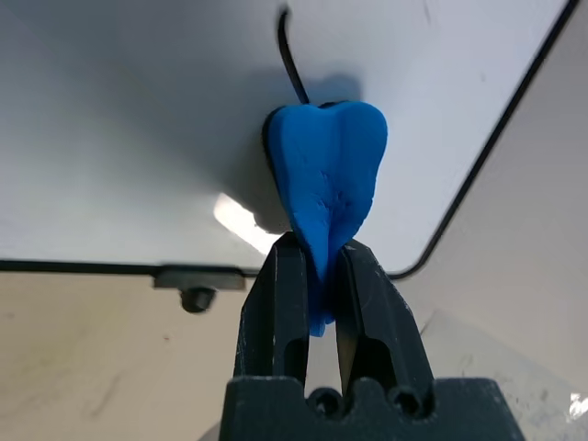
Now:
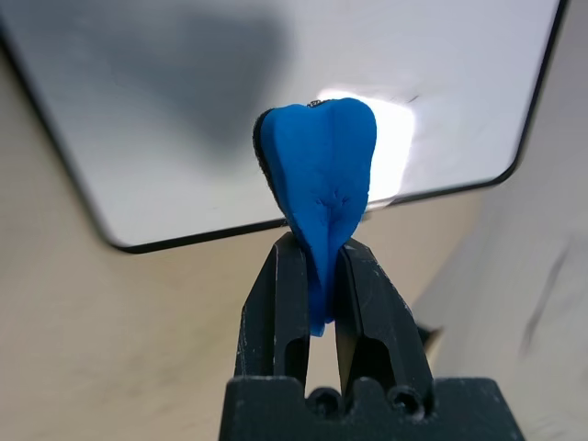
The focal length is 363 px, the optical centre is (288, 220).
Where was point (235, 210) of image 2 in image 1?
[71, 250]
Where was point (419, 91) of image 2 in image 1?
hidden
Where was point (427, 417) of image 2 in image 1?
on the gripper
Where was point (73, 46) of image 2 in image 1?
out of view
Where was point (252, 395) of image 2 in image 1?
on the gripper
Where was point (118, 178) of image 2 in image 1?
out of view
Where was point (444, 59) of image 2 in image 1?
hidden
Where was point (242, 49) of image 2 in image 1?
[125, 43]
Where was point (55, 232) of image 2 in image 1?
out of view
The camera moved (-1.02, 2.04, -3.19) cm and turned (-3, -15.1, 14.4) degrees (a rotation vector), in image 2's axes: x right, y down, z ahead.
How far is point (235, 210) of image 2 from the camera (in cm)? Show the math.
In image 1: (71, 250)
Lens distortion: small
Without the rotation = (71, 250) rotated by (3, 15.1, -14.4) degrees = (195, 265)
Shift in y = 265 - 210 = 55 px
Pixels from centre = 265 - 220 = 45 px
Depth = (focal length × move down - pixels from centre × move ahead) / shift = (363 × 2.04 - 45 × (-3.19)) / 55 = (740.52 - (-143.55)) / 55 = 884.07 / 55 = 16.1 cm
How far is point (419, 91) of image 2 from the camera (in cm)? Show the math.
In image 1: hidden, so can't triangulate
Depth by eye ≈ 15.0 cm
